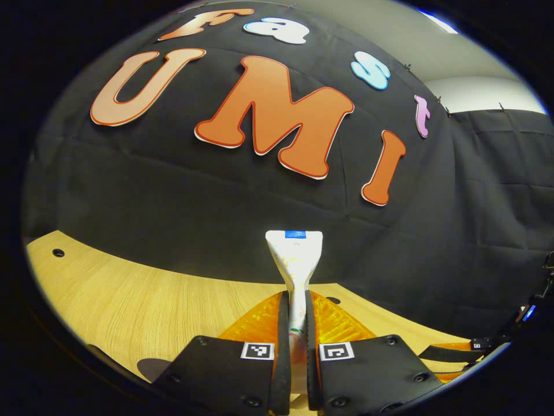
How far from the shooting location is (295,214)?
19.95 inches

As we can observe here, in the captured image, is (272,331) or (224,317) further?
(224,317)

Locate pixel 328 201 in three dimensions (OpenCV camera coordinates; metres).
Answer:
(0.154, -0.023, 0.536)

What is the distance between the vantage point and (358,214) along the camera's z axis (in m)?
0.576

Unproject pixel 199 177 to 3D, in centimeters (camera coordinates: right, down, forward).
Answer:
(-18.5, -8.3, 40.7)

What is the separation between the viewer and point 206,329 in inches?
11.33

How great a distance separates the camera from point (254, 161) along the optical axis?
17.33 inches

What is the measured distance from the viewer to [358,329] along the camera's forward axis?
7.3 centimetres

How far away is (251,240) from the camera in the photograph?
48.8 centimetres

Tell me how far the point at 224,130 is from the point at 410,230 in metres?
0.827

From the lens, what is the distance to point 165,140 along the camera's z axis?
34.9cm

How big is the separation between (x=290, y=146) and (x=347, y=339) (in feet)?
1.513

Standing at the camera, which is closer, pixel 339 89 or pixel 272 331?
pixel 272 331

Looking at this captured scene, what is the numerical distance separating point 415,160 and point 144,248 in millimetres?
1053

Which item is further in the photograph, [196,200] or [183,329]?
[196,200]

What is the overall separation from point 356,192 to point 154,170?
584mm

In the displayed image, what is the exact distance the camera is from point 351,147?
1.688 ft
